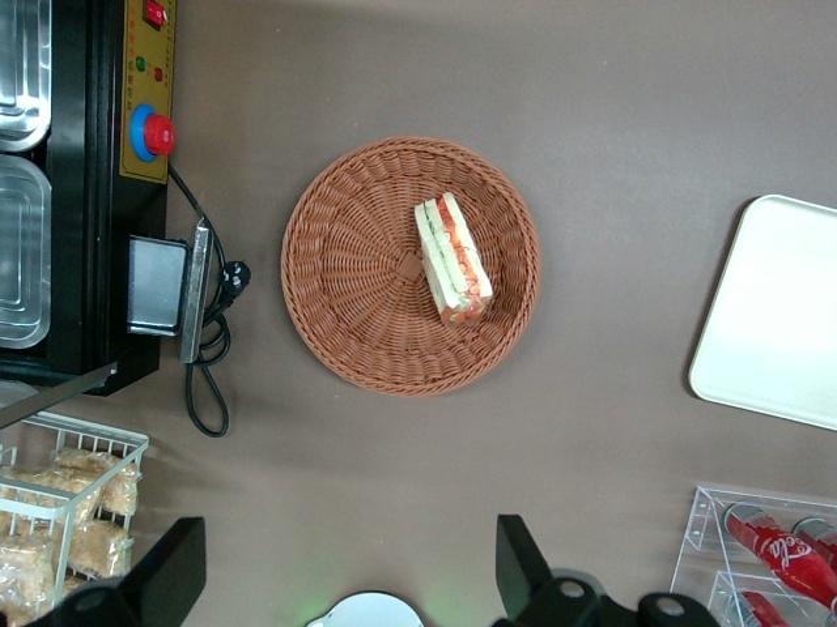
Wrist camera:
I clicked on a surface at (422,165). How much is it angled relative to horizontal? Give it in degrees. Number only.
41

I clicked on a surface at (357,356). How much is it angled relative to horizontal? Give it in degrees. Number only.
42

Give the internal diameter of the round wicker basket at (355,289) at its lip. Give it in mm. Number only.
275

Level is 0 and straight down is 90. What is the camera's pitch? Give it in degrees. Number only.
83

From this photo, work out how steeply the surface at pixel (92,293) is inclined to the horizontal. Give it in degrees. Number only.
59

